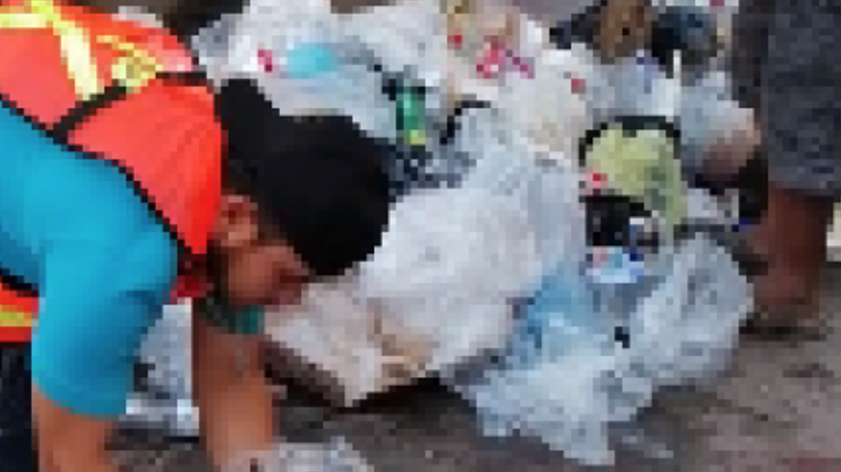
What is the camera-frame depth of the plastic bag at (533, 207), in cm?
421.1
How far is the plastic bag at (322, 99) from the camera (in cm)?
454.3
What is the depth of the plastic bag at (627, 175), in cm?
446.1
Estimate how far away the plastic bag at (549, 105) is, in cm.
463.3
